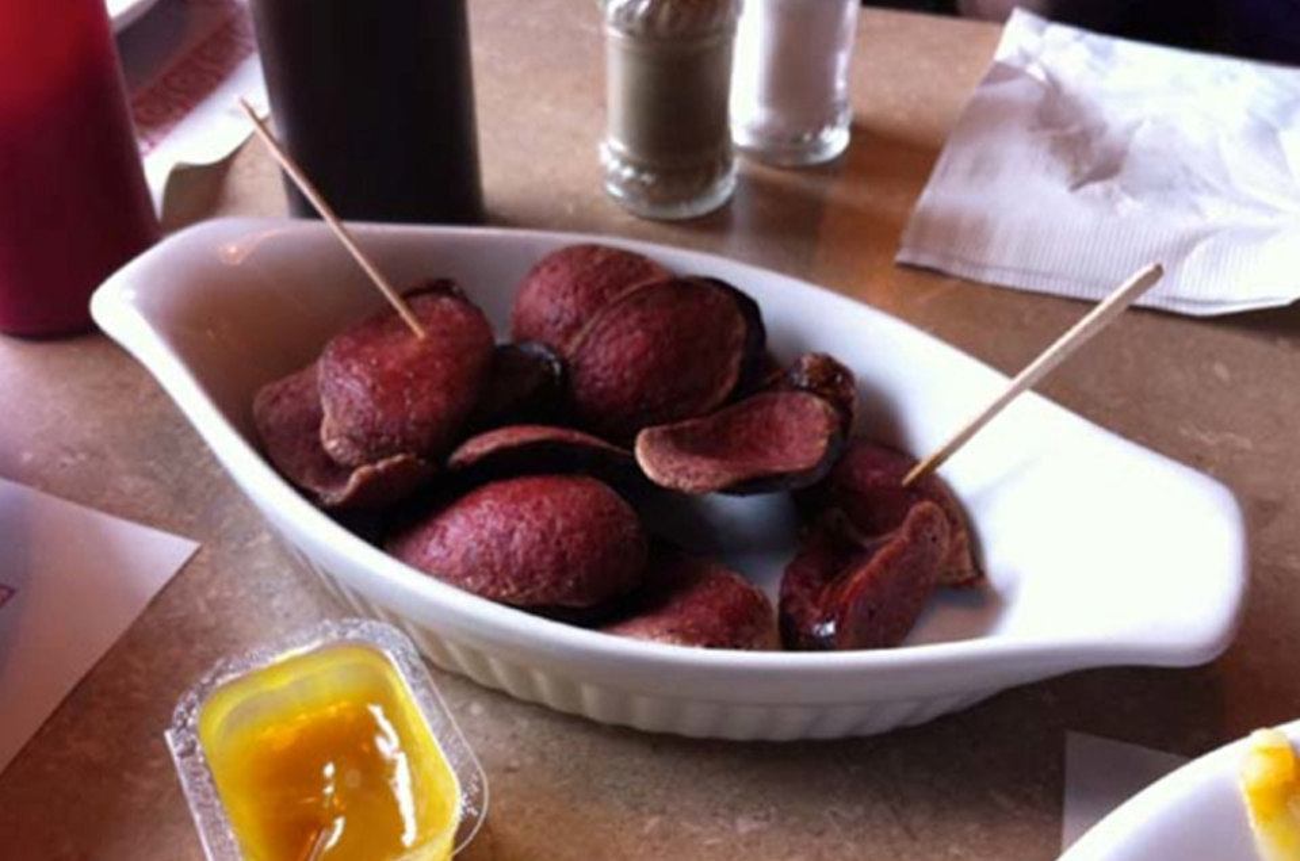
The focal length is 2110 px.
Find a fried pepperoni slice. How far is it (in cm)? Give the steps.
Location: (531, 543)
Edge pixels: (387, 543), (645, 543)
Apparent size = 645 - 387 = 258 px
Actual size: about 4.5 cm
Distance from the camera = focal length * actual size / apparent size = 2110 * 4.5 / 258 = 36.8 cm
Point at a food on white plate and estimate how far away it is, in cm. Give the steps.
Location: (573, 471)
Edge pixels: (270, 385), (968, 542)
Apparent size = sqrt((968 - 270)^2 + (542 - 385)^2) = 715 px
Actual size: about 13.3 cm
Distance from the camera = focal length * actual size / apparent size = 2110 * 13.3 / 715 = 39.2 cm
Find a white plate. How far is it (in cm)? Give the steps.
Location: (1019, 488)
Edge pixels: (100, 325), (1230, 626)
Apparent size = sqrt((1230 - 100)^2 + (626 - 325)^2) = 1169 px
Actual size: about 21.0 cm
Distance from the camera = focal length * actual size / apparent size = 2110 * 21.0 / 1169 = 37.9 cm
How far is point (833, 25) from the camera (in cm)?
51.6
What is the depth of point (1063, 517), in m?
0.383
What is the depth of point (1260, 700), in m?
0.389
